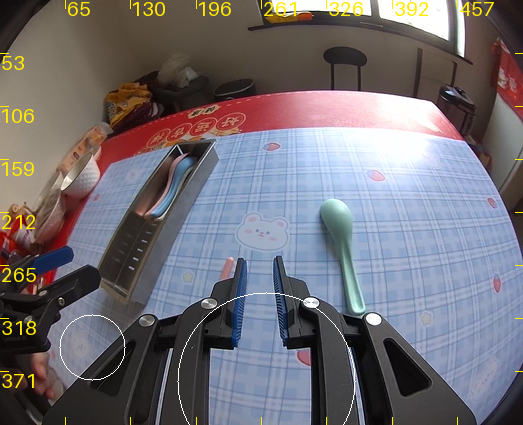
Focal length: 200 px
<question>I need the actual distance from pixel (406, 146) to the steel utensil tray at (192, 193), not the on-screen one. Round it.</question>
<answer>Around 15 inches</answer>
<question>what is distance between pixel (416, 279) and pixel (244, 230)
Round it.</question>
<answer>Around 9 inches</answer>
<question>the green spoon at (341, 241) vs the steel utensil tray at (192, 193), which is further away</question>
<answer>The steel utensil tray</answer>
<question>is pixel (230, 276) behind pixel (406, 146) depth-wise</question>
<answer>No</answer>
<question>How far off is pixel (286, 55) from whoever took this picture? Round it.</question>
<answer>Around 34 inches</answer>
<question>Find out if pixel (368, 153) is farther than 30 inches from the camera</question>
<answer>No</answer>
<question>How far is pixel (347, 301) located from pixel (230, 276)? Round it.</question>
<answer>Around 5 inches</answer>
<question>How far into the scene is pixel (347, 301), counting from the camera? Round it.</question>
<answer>Around 7 inches</answer>
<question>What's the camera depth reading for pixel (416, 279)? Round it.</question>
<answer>Around 7 inches</answer>
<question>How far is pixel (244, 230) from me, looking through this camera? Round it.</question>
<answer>Around 10 inches</answer>
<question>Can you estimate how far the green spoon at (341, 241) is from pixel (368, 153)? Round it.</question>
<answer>Around 7 inches</answer>
